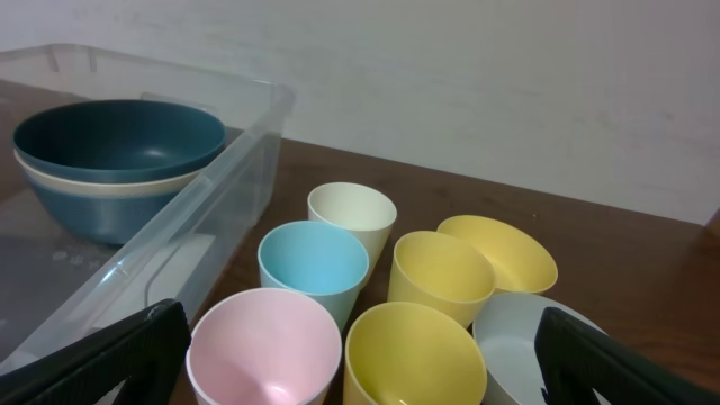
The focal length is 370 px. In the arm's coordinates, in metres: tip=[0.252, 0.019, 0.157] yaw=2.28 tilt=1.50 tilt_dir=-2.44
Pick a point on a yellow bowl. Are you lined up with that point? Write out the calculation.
Yellow bowl: pixel (523, 263)
Spot straight below the gripper: below the picture
Gap right in the picture ~ 0.197 m
Gap up in the picture ~ 0.245 m
Picture right, in the arm's axes = (cos(yaw), sin(yaw)) = (cos(2.28), sin(2.28)) = (-0.651, 0.759)
Picture up, in the arm's axes = (-sin(yaw), cos(yaw)) = (-0.759, -0.651)
Move = gap right * picture right + gap up * picture up = 0.197 * (-0.651, 0.759) + 0.245 * (-0.759, -0.651) = (-0.314, -0.010) m
Goal = tip + move = (0.252, 0.019) + (-0.314, -0.010) = (-0.062, 0.009) m
Length of the move = sqrt((-0.314)**2 + (-0.010)**2) = 0.314 m
Lined up (within 0.02 m)? 0.314 >= 0.02, so no
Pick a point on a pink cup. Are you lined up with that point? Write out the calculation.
Pink cup: pixel (266, 348)
Spot straight below the gripper: below the picture
Gap right in the picture ~ -0.044 m
Gap up in the picture ~ 0.093 m
Picture right, in the arm's axes = (cos(yaw), sin(yaw)) = (cos(2.28), sin(2.28)) = (-0.651, 0.759)
Picture up, in the arm's axes = (-sin(yaw), cos(yaw)) = (-0.759, -0.651)
Move = gap right * picture right + gap up * picture up = -0.044 * (-0.651, 0.759) + 0.093 * (-0.759, -0.651) = (-0.042, -0.094) m
Goal = tip + move = (0.252, 0.019) + (-0.042, -0.094) = (0.210, -0.075) m
Length of the move = sqrt((-0.042)**2 + (-0.094)**2) = 0.103 m
Lined up (within 0.02 m)? 0.103 >= 0.02, so no
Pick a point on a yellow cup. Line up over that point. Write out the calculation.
Yellow cup: pixel (413, 356)
Spot straight below the gripper: below the picture
Gap right in the picture ~ 0.052 m
Gap up in the picture ~ 0.094 m
Picture right, in the arm's axes = (cos(yaw), sin(yaw)) = (cos(2.28), sin(2.28)) = (-0.651, 0.759)
Picture up, in the arm's axes = (-sin(yaw), cos(yaw)) = (-0.759, -0.651)
Move = gap right * picture right + gap up * picture up = 0.052 * (-0.651, 0.759) + 0.094 * (-0.759, -0.651) = (-0.105, -0.022) m
Goal = tip + move = (0.252, 0.019) + (-0.105, -0.022) = (0.147, -0.003) m
Length of the move = sqrt((-0.105)**2 + (-0.022)**2) = 0.107 m
Lined up before the move (within 0.02 m)? 0.107 >= 0.02, so no
